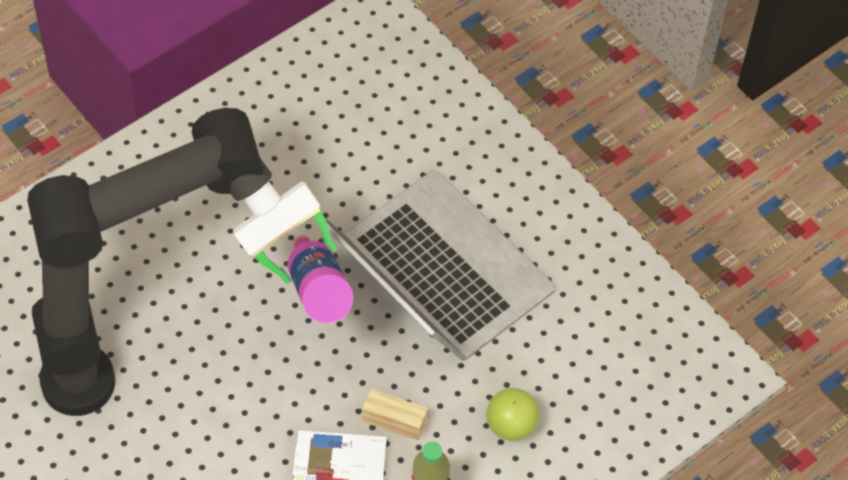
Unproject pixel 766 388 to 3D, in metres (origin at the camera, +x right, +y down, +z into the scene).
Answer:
(0.557, 0.242, 3.388)

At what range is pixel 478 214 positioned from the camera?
3534mm

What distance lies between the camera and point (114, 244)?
349.7 centimetres

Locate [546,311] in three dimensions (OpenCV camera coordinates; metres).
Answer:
(0.203, 0.119, 3.452)

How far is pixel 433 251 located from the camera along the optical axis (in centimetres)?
349.2

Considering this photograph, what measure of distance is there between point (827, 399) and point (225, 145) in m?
1.726

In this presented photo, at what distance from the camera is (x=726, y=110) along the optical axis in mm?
4712

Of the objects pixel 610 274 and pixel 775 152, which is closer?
pixel 610 274

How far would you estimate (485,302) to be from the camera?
11.296 ft

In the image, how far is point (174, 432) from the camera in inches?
130.64

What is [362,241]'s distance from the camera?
11.477 ft

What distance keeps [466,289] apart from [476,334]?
8.6 centimetres

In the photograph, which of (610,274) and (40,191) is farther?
(610,274)

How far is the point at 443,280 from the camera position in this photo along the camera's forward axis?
3.463 meters

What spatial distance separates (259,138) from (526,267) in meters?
0.526

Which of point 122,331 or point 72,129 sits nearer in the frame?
point 122,331

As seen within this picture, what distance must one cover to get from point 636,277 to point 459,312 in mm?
309

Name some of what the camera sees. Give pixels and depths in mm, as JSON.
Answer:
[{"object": "laptop", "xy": [446, 265], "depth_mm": 3478}, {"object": "block", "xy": [394, 414], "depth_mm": 3296}]
